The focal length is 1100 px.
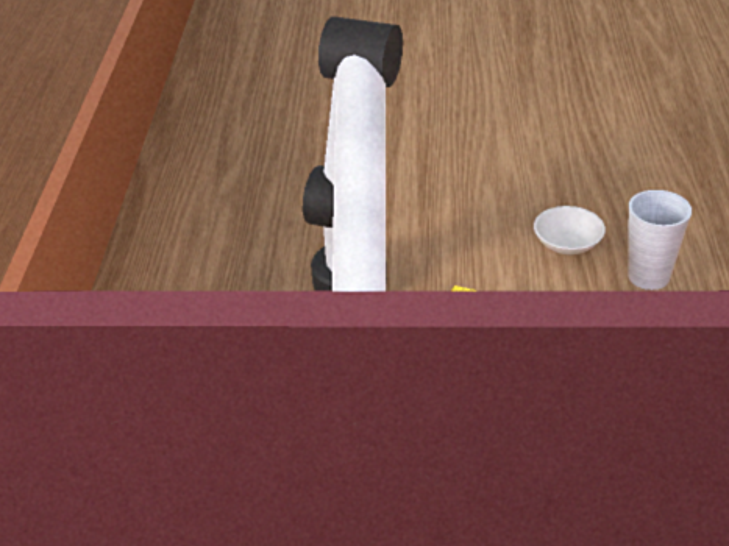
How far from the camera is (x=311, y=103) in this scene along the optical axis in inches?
64.87

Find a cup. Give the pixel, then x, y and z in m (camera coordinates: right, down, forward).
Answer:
(656,241), at (0.328, -0.036, 1.242)

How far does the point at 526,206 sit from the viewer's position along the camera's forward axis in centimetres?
143.1

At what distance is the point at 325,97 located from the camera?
165.9 centimetres

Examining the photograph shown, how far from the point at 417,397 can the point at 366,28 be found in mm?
805

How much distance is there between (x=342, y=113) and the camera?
115.4cm

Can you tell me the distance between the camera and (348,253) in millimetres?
1084

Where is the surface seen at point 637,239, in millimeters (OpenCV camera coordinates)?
(311, -38, 1256)

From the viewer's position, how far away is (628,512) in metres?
0.47

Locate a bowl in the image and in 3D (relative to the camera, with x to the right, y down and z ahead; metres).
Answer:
(568, 230), at (0.257, -0.054, 1.384)

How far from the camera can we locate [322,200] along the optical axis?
4.013 feet

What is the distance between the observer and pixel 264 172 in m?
1.52

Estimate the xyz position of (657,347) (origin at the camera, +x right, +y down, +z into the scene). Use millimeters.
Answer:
(108, 27, 409)
